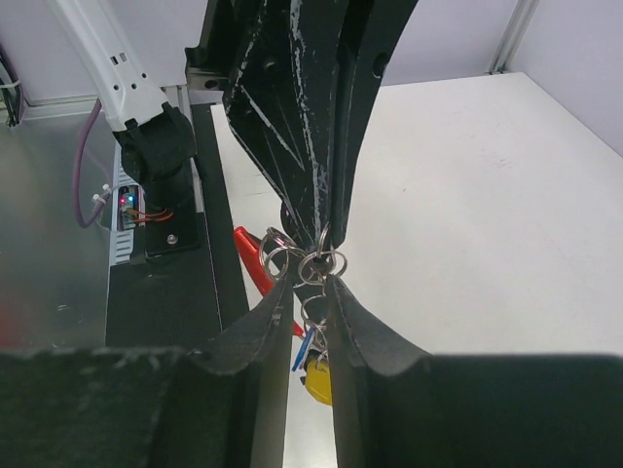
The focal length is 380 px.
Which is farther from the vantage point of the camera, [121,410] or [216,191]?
[216,191]

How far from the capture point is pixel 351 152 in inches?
6.31

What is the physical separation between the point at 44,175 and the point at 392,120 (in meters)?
0.600

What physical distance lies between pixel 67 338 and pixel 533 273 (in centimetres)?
59.0

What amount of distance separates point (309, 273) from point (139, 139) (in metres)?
0.341

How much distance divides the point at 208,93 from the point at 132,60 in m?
0.368

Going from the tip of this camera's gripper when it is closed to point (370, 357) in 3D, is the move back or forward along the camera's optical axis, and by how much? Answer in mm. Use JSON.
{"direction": "back", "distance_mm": 75}

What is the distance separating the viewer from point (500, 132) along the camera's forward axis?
2.356ft

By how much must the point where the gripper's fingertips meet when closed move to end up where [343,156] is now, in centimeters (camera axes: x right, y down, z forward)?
(1.4, -5.2, 0.9)

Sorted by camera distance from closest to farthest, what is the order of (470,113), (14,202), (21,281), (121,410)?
1. (121,410)
2. (21,281)
3. (14,202)
4. (470,113)

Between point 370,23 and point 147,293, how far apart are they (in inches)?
16.64

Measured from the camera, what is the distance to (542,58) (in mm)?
815

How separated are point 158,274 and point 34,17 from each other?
483mm

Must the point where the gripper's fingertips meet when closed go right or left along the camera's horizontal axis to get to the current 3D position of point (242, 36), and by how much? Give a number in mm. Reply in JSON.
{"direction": "left", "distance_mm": 28}

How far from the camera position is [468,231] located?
0.557 m

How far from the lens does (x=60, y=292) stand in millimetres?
460

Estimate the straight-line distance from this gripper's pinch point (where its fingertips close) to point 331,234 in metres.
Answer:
0.031

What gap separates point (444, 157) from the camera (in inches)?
26.03

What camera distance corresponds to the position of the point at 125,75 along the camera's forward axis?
40.5cm

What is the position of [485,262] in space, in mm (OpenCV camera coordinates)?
(238, 33, 523)

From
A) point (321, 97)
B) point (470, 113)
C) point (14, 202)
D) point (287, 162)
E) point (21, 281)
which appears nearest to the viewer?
point (321, 97)

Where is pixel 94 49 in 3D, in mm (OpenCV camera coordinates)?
(-222, -193, 382)

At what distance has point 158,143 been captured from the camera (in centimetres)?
44.4

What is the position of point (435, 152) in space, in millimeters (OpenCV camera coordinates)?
(216, -152, 668)

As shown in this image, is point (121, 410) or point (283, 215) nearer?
point (121, 410)

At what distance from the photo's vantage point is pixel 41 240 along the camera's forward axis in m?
0.506
